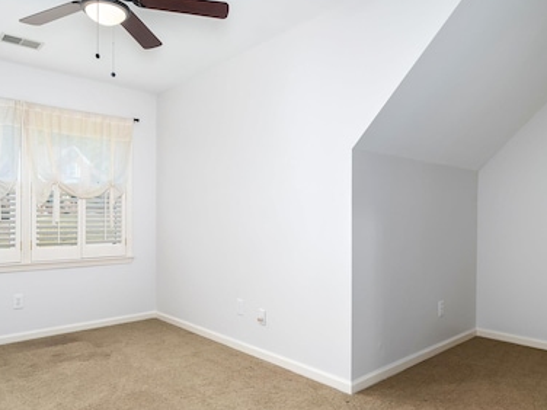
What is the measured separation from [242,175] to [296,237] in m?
0.87

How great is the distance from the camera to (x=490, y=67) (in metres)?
2.90

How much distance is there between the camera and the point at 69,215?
415cm

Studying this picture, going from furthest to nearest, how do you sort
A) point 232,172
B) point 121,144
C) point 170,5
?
point 121,144, point 232,172, point 170,5

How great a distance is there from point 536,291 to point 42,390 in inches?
168

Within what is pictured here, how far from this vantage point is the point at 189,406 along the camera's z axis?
2.50 metres

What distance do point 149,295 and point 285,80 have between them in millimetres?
2968

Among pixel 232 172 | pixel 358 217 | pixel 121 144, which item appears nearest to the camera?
pixel 358 217

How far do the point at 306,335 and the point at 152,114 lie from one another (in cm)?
321

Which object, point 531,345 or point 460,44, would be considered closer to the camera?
point 460,44

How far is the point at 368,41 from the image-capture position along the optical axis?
2757 millimetres

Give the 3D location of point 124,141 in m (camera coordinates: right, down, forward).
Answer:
(-1.68, -0.70, 4.50)

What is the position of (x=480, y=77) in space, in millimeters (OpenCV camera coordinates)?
(1450, -886, 2927)

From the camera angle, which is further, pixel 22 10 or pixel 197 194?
pixel 197 194

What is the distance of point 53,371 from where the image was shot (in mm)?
3031

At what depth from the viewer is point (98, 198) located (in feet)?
14.3

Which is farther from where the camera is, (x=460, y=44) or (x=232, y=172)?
(x=232, y=172)

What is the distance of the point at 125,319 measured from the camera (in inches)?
176

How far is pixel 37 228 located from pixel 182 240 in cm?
143

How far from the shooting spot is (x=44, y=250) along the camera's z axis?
395 centimetres

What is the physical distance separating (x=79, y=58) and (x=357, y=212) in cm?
293

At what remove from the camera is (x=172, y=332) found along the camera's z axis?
4125mm

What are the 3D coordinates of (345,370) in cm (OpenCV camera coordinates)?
(49, 114, 274)
